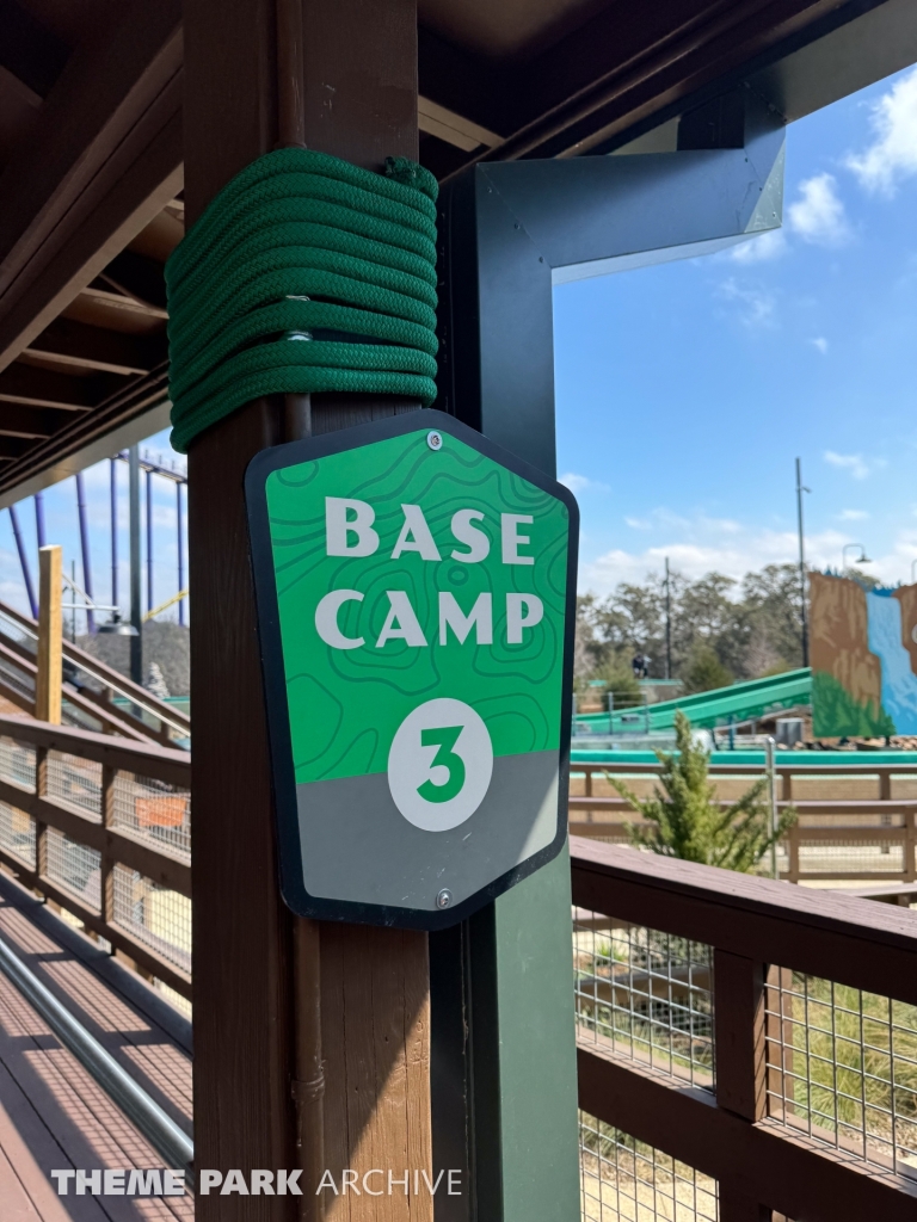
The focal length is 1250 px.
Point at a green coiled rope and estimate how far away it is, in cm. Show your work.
Position in the image: (305, 287)
Endpoints: (170, 376), (437, 191)
Span in pixels = √((437 - 170)² + (376 - 191)²) = 325 px
Actual span ≈ 29.1 cm
Distance from the camera = focal length × actual span / span in pixels = 1250 × 29.1 / 325 = 111.9 cm
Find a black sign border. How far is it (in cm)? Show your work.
Position in the image: (277, 672)
Endpoints: (376, 423), (388, 925)
Span in pixels = √((388 - 376)² + (925 - 423)²) = 502 px
Actual span ≈ 42.4 cm
Distance from the camera = focal length × actual span / span in pixels = 1250 × 42.4 / 502 = 105.6 cm
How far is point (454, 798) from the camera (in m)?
1.157
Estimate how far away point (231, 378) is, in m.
1.135
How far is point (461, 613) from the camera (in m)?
1.167
